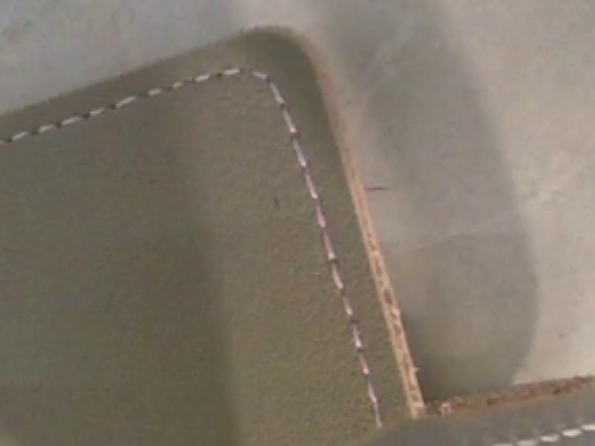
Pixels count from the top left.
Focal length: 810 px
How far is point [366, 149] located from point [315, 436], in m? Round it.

Just about 0.03 metres.

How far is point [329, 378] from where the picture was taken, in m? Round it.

Depth: 0.08 metres.

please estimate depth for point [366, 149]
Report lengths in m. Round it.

Depth: 0.08 metres.

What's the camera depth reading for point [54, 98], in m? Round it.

It's 0.08 metres away.

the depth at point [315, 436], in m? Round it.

That's 0.08 metres.

